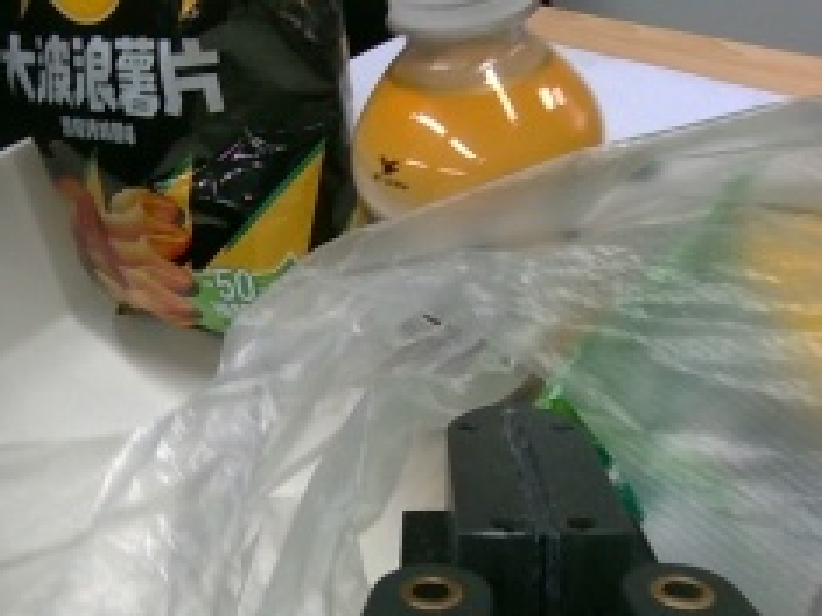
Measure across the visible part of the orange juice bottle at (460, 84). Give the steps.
Physical size: about 4.4 cm
Edges: (363, 120), (550, 52)
Size in the image = sqrt((550 - 363)^2 + (120 - 52)^2) = 199 px
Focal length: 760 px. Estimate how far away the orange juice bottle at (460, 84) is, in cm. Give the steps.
Distance from the camera = focal length * physical size / size in the image = 760 * 4.4 / 199 = 16.8 cm
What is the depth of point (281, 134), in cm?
24.9
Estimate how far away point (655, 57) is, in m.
0.496
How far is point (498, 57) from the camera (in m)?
0.157
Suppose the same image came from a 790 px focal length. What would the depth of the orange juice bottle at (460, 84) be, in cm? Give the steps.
Distance from the camera = focal length * physical size / size in the image = 790 * 4.4 / 199 = 17.5 cm
